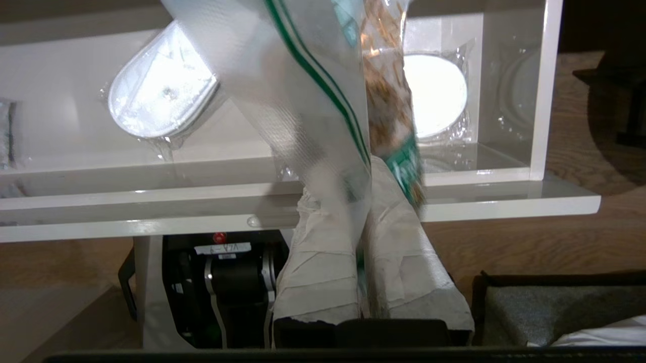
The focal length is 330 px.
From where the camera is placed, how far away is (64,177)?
0.544m

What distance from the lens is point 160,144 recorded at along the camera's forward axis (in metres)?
0.536

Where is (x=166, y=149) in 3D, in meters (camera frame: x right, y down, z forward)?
(-0.262, -0.054, 0.539)

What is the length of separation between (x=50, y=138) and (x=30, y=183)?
0.082 meters

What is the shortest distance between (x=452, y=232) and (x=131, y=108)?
867 millimetres

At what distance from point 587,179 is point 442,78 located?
0.758 metres

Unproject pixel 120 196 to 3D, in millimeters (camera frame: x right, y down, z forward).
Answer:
(-254, 18, 403)

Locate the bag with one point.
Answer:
(323, 85)

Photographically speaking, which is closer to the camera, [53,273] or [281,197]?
[281,197]

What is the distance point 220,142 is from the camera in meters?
0.534

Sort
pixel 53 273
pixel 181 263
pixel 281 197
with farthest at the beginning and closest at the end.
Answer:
pixel 53 273
pixel 181 263
pixel 281 197

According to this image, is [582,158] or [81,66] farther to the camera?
[582,158]

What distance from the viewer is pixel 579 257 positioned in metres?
0.972

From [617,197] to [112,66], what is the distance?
1246mm

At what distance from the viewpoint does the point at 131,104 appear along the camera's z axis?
486 millimetres

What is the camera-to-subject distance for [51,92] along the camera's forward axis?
528mm

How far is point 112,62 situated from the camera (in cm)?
51.0

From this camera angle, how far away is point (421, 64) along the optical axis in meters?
0.452
